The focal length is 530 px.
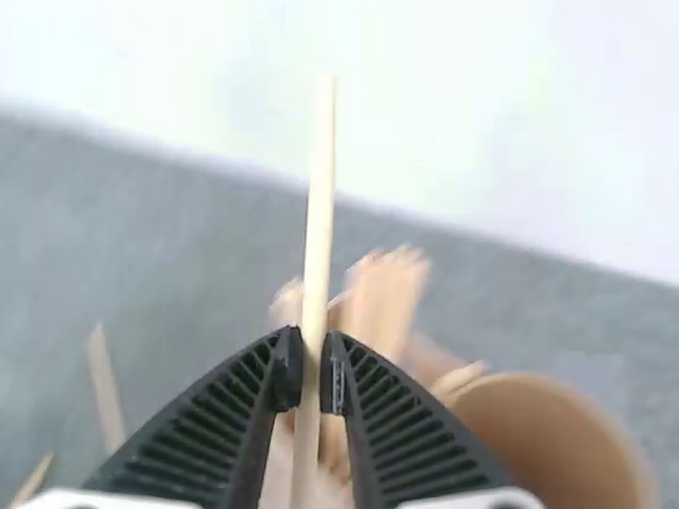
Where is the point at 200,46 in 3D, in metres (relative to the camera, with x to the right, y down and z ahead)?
(-0.117, -0.177, 0.449)

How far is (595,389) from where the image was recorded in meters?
0.413

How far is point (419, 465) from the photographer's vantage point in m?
0.087

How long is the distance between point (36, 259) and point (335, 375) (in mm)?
373

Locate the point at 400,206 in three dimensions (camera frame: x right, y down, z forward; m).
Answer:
(0.059, -0.046, 0.503)

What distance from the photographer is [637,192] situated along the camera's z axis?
45.0 centimetres

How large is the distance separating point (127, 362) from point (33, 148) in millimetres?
235

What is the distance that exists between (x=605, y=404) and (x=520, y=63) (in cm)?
26.9

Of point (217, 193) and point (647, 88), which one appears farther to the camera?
point (217, 193)

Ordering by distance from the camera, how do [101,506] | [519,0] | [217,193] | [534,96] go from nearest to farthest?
[101,506], [519,0], [534,96], [217,193]

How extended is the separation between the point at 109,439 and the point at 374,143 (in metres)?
0.313

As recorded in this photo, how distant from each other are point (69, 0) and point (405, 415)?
0.490 m

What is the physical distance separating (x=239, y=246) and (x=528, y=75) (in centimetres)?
26.7

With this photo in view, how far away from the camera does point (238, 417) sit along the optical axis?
97 mm

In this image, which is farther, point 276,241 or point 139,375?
point 276,241

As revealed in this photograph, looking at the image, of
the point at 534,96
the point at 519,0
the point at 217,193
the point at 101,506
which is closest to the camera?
the point at 101,506

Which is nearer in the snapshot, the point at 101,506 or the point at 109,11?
the point at 101,506

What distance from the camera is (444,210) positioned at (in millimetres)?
509

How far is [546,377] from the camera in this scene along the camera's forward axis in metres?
0.412

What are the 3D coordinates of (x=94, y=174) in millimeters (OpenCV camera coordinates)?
(-214, -70, 469)

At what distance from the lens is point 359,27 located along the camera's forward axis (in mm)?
402

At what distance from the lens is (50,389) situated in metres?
0.355

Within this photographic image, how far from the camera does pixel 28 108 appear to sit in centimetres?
50.4
